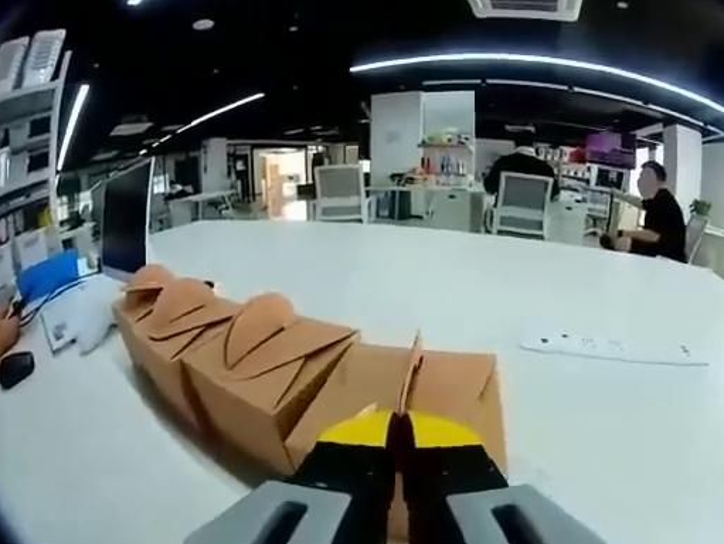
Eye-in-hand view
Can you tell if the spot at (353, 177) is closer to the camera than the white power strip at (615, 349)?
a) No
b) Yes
a
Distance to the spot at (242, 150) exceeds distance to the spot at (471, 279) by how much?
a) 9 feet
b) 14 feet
b
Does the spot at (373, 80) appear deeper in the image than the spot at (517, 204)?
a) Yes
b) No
a
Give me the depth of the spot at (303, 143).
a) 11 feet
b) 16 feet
b
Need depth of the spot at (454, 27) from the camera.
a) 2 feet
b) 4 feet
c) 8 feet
c
